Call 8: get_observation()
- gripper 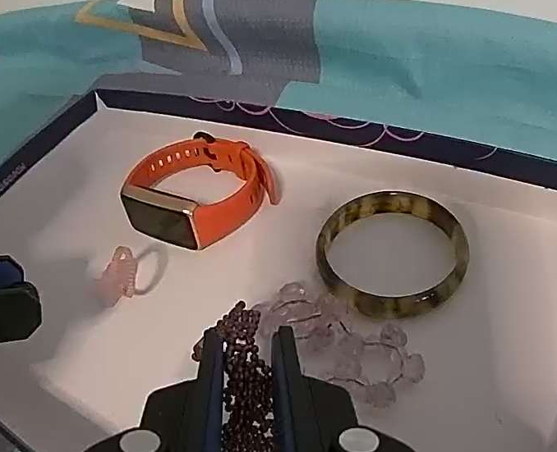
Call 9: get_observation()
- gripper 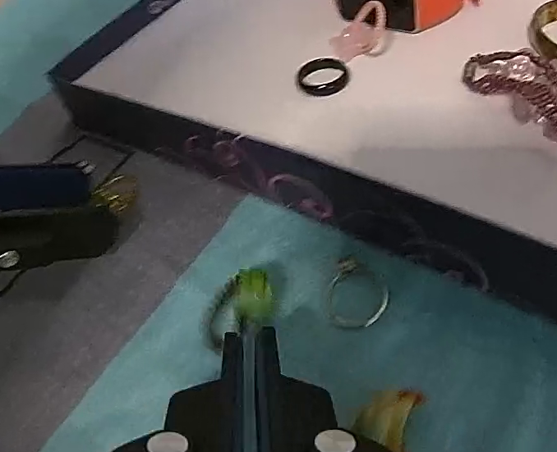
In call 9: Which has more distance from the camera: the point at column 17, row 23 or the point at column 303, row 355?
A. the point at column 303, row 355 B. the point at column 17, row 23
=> B
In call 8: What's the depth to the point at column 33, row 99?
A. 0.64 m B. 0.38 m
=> B
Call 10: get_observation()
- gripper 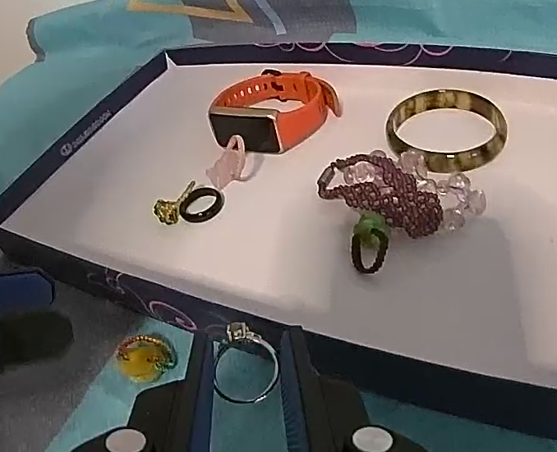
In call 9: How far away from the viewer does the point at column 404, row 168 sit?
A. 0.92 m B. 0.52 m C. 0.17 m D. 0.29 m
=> C
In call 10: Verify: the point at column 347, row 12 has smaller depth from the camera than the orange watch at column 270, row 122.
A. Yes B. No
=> B
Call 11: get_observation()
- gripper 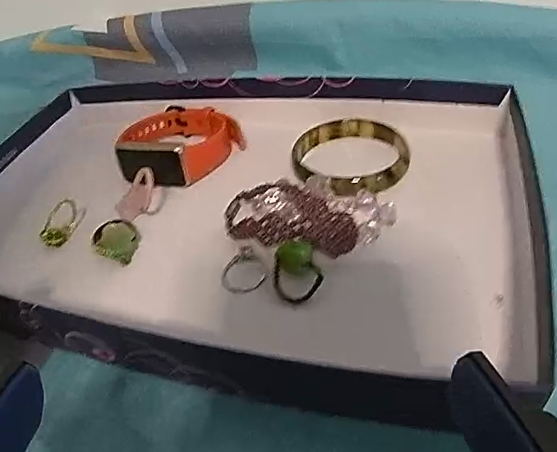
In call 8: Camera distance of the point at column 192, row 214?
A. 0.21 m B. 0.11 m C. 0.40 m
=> A
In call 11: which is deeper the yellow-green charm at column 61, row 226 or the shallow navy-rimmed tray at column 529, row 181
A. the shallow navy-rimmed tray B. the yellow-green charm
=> B
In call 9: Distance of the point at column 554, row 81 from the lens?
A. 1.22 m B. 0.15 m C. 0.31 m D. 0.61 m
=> B
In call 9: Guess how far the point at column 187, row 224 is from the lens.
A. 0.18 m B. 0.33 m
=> A
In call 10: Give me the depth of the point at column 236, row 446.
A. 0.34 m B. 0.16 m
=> B
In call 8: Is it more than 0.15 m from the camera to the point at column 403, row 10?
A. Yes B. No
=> A
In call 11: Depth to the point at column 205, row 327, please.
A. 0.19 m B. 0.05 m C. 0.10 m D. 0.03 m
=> A
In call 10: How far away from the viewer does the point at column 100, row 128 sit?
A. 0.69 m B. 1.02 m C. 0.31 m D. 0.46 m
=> C
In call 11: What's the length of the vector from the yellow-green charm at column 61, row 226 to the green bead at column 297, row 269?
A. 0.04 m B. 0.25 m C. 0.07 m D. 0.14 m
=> D
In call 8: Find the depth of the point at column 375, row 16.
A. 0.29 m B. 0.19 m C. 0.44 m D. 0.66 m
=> A
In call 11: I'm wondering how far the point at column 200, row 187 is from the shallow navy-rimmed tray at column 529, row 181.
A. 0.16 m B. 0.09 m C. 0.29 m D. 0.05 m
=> A
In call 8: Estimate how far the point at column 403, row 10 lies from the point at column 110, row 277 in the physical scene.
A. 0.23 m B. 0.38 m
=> A
